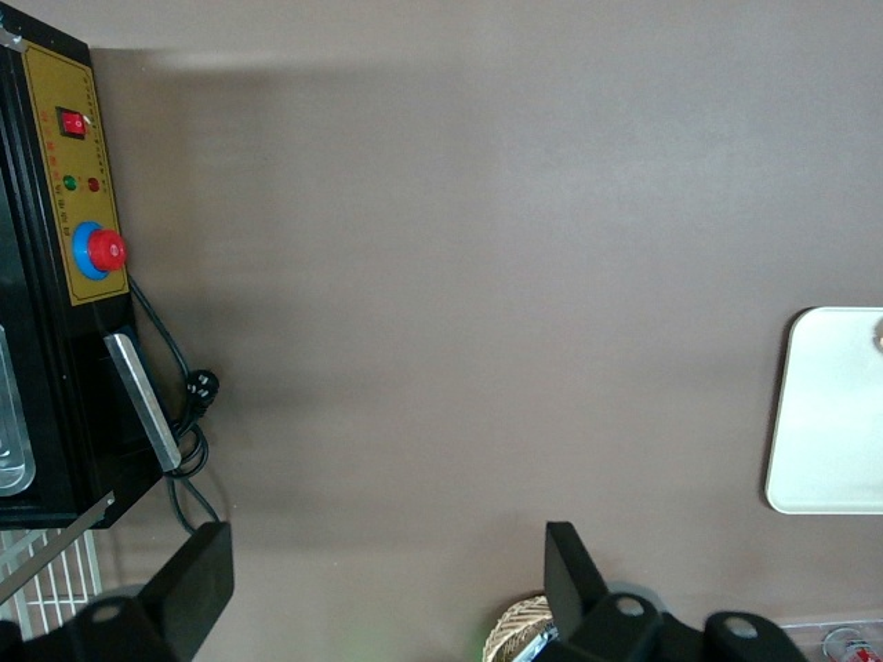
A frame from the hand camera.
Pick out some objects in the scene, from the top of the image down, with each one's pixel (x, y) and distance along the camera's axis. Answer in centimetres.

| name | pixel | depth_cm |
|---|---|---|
| black electrical control box | [72, 435] | 46.5 |
| white plastic tray | [827, 455] | 62.9 |
| white wire rack | [69, 581] | 65.5 |
| wicker basket | [526, 619] | 64.9 |

